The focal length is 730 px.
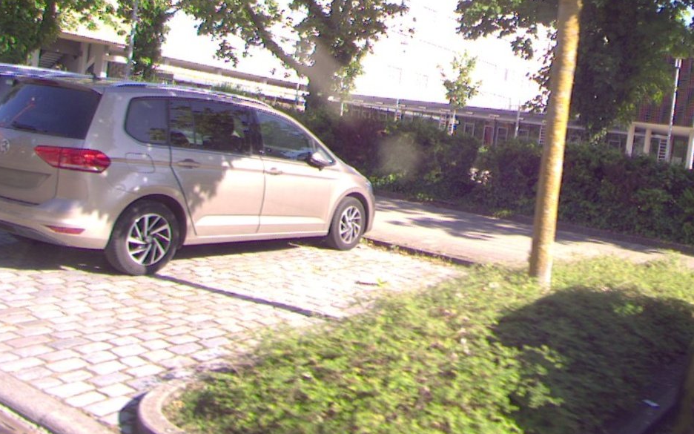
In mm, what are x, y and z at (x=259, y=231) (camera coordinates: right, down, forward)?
(-862, 131, 7883)

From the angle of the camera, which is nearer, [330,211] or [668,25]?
[330,211]

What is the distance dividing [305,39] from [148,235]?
935 centimetres

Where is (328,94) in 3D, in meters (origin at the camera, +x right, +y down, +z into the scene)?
(-0.45, -2.99, 18.78)

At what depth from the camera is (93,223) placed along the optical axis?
6488 mm

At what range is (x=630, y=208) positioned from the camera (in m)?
11.6

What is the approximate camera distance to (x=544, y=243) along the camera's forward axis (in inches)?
192

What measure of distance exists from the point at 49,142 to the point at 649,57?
401 inches

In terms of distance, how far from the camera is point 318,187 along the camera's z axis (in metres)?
8.44

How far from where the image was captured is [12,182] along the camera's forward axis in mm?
6665

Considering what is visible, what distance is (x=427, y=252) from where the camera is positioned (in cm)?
907

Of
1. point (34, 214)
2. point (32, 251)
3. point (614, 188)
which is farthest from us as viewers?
point (614, 188)

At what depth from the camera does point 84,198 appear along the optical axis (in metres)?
6.45

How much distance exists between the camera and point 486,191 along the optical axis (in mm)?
13641

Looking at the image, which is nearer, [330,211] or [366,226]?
[330,211]

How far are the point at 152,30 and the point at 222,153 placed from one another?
17.0 meters

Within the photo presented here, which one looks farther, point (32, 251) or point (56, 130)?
point (32, 251)

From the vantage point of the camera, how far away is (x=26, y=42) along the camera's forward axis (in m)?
28.3

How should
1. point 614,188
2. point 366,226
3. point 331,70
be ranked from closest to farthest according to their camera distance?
point 366,226 < point 614,188 < point 331,70

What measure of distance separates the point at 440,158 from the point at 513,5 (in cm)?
335

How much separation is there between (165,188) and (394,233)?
3915 millimetres

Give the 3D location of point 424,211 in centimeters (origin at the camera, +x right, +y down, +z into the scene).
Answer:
(137, -10, 1287)

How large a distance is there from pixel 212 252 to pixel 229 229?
0.71m
